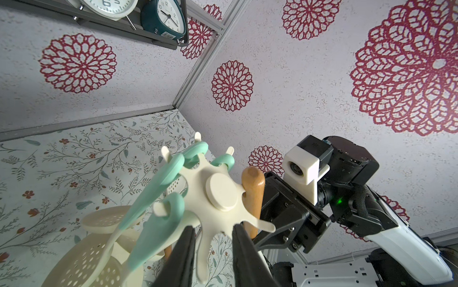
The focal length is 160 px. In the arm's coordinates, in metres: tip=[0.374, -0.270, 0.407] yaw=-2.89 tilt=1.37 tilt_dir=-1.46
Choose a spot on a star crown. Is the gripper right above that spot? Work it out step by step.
Star crown: pixel (221, 191)
Where the gripper would land: (217, 232)
Gap right in the picture ≈ 0.000 m
Gap up in the picture ≈ 0.025 m
Picture right, in the arm's axes = (cos(yaw), sin(yaw)) = (cos(-2.89), sin(-2.89)) = (-0.969, -0.249)
Picture up, in the arm's axes = (-sin(yaw), cos(yaw)) = (0.249, -0.969)
Move = gap right × picture right + gap up × picture up = 0.000 × (-0.969, -0.249) + 0.025 × (0.249, -0.969) = (0.006, -0.024) m
Target = tip + move = (0.374, -0.270) + (0.006, -0.024) = (0.380, -0.294) m
Length of the move = √(0.006² + (-0.024)²) = 0.025 m
Lined up (within 0.02 m)? 0.025 ≥ 0.02, so no
